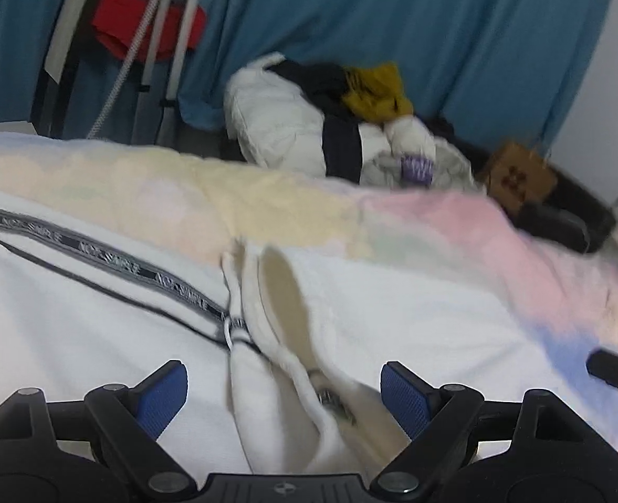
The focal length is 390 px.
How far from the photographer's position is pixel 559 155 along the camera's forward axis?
1.755m

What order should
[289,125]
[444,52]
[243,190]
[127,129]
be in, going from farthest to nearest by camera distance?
1. [444,52]
2. [127,129]
3. [289,125]
4. [243,190]

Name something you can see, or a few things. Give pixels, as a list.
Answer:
- white pants (18, 328)

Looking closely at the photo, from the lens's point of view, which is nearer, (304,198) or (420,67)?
(304,198)

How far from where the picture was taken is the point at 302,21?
4.318 feet

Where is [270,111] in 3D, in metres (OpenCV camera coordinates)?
(-0.109, -0.410, 1.089)

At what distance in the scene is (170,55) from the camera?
47.17 inches

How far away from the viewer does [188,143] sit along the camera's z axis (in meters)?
1.369

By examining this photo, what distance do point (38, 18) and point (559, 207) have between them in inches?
91.36

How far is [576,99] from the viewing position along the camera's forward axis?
164.4 cm

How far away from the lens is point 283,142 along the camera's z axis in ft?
3.352

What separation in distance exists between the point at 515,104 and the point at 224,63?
1403 mm

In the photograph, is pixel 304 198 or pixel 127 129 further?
pixel 127 129

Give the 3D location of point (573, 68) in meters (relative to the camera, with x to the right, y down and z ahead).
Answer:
(1.452, -1.010, 1.585)

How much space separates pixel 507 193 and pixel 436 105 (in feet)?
1.702

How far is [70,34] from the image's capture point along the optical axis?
0.791 metres

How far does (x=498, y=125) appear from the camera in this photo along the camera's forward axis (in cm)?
173.2

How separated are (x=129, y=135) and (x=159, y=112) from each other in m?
0.147
